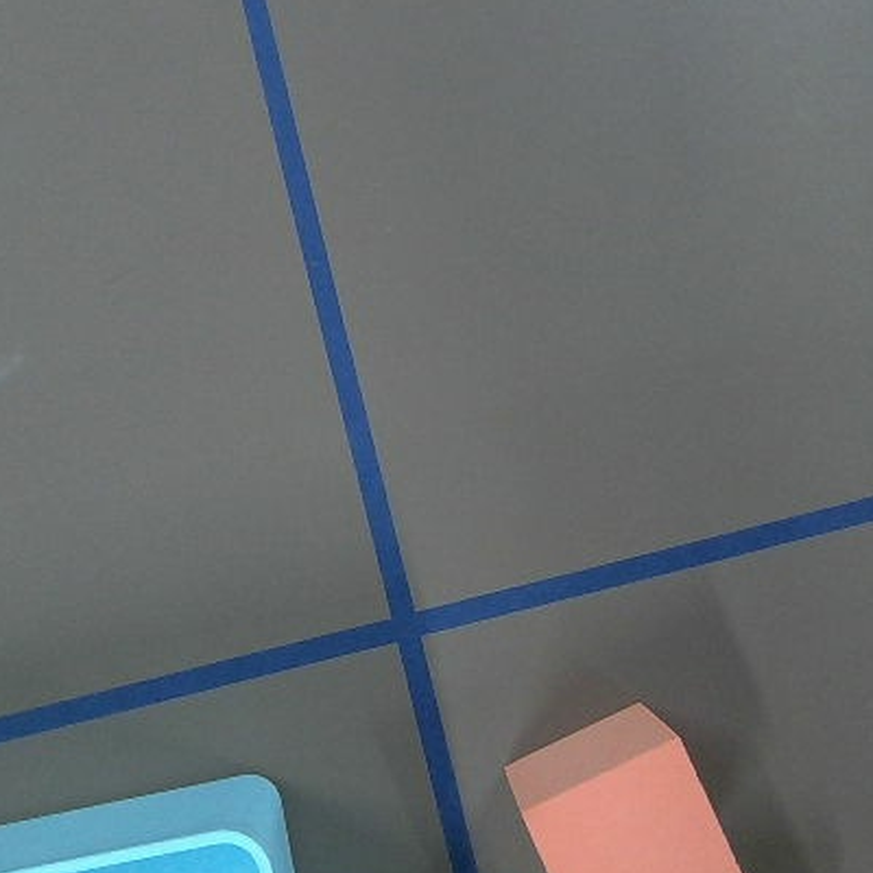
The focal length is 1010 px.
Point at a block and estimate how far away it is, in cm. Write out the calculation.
Pixel: (629, 836)
Edges: (547, 868), (705, 795)
Span in the image = sqrt((705 - 547)**2 + (868 - 795)**2) = 174 px
Real span ~ 6.2 cm
Depth = focal length * real span / span in the image = 1010 * 6.2 / 174 = 36.0 cm
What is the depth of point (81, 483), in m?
0.419
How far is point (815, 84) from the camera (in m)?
0.438
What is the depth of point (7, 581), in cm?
41.6
